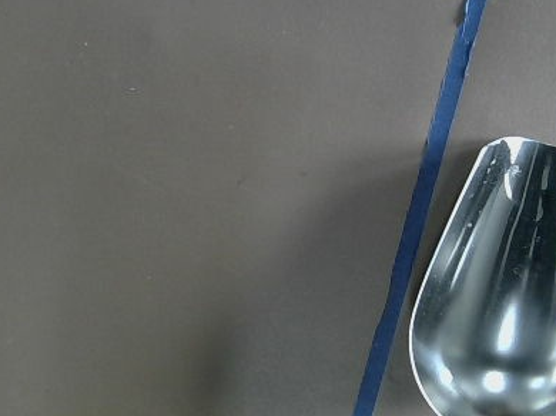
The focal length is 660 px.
1. which one closer to camera, the point at [133, 388] or the metal scoop?
the metal scoop
2. Work out how far the point at [526, 214] is from the camera's viewpoint.
0.310 m
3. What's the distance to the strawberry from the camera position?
can't see any strawberry
4. Can you measure the point at [532, 245] to the point at [168, 411]?
0.204 m
